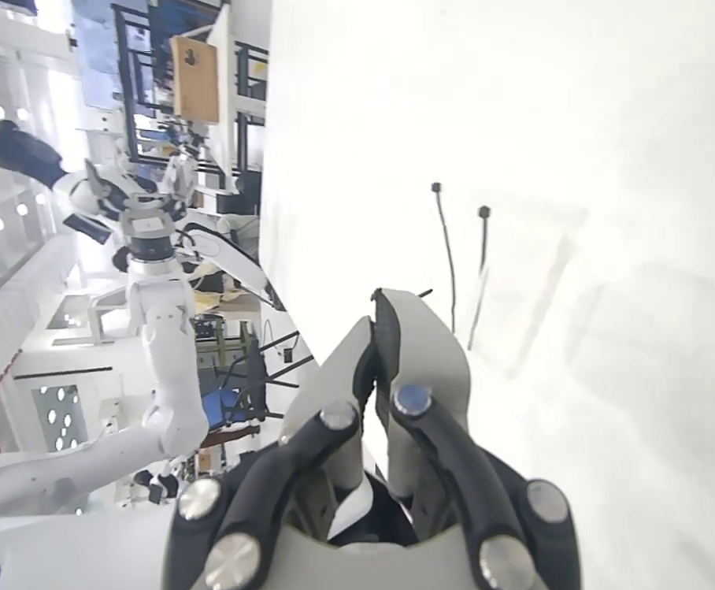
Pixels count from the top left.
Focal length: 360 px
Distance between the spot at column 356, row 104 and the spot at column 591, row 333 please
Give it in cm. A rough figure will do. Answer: 32 centimetres
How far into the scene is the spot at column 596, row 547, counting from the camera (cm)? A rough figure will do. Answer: 13 centimetres
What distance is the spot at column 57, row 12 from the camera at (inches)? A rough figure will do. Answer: 172 inches
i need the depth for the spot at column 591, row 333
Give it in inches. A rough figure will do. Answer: 5 inches
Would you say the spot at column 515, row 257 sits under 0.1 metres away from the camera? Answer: No
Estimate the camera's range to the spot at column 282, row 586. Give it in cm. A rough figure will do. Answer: 5 centimetres
